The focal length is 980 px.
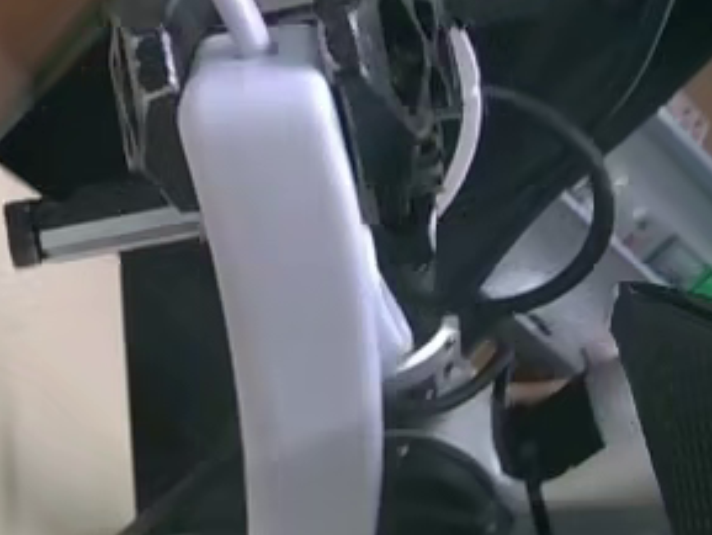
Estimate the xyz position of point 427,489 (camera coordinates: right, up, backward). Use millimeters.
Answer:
(22, -71, -324)

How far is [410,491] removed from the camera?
324 millimetres

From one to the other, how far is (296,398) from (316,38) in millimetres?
38

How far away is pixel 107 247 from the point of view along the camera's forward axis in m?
0.182

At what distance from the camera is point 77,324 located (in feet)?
1.660

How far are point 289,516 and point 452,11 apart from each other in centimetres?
10.1

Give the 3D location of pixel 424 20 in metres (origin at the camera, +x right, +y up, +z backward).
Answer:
(0.010, 0.037, -0.149)

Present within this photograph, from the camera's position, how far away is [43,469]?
38.8 cm

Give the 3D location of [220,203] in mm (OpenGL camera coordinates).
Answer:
(-12, 5, -82)

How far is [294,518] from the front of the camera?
96 millimetres

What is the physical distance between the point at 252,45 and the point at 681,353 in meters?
0.049

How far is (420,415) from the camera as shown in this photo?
1.089 ft

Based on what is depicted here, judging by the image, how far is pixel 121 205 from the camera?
18.1cm

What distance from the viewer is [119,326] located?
541 mm

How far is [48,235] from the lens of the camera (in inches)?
7.01
